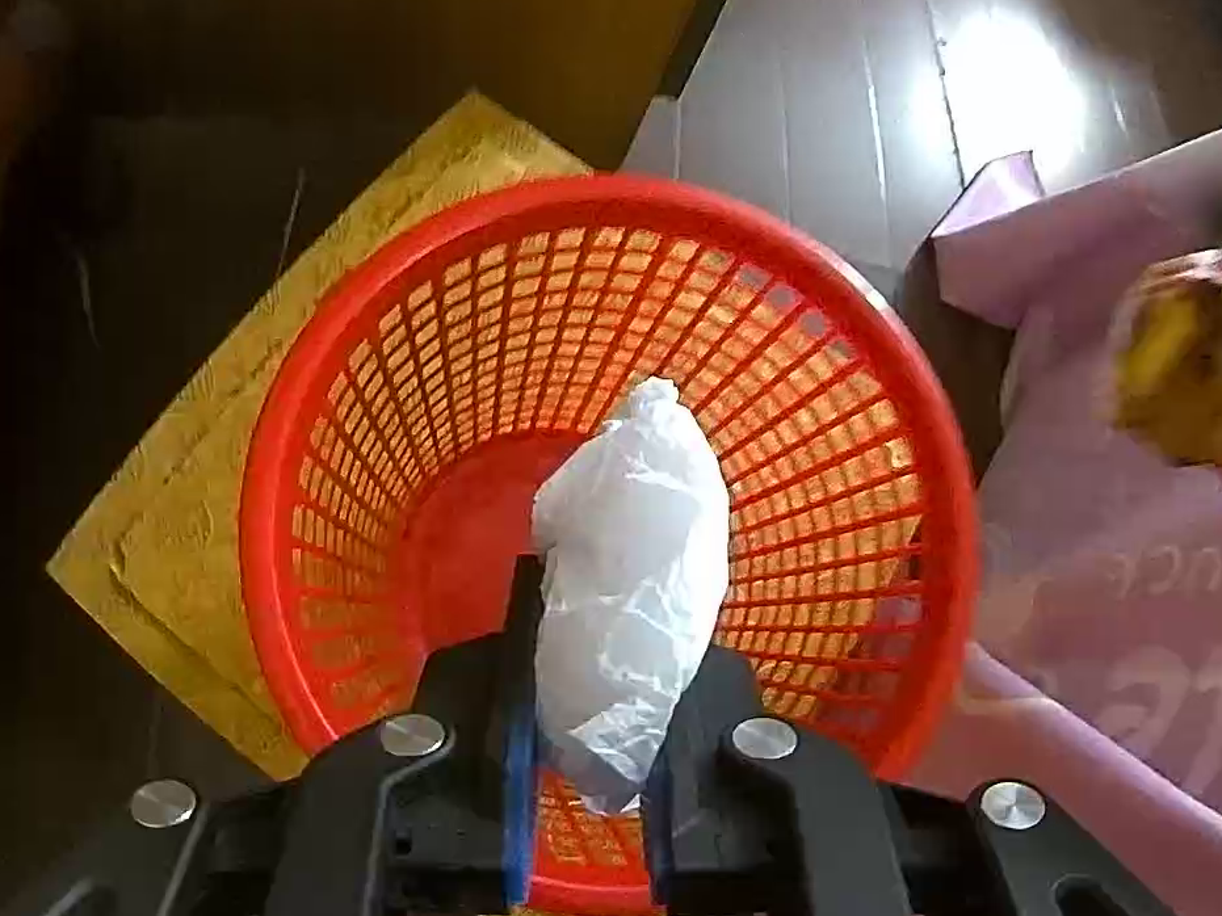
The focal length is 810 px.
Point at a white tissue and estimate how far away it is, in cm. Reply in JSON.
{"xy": [633, 525], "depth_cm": 10.3}
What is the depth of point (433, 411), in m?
0.316
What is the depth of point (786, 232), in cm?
24.8
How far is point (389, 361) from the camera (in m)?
0.252
